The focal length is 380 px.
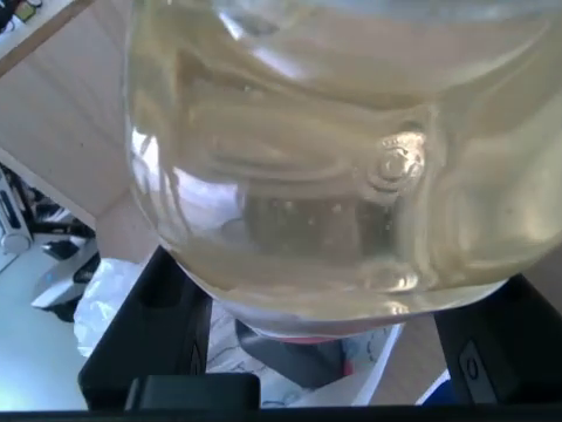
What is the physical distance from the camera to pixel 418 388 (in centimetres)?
24.8

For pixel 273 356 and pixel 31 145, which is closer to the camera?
pixel 273 356

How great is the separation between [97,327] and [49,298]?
1613mm

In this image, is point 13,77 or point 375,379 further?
point 13,77

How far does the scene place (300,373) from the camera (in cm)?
26.5

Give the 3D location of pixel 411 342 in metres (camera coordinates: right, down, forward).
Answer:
(0.092, 0.093, 0.270)

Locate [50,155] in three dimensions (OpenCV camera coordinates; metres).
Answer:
(-0.359, -0.087, 0.589)

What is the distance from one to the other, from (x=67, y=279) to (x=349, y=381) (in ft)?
5.409

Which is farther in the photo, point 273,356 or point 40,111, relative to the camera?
point 40,111

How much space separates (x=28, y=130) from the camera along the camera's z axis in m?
0.561

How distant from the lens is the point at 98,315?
0.274 m

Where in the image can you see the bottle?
[375, 176]

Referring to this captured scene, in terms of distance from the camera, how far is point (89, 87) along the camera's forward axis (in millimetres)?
574

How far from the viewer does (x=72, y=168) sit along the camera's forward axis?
611 millimetres

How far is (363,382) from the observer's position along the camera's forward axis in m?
0.261

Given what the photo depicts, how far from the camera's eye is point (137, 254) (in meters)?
0.486

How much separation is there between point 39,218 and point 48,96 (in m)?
1.323

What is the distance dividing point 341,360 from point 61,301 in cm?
169.4
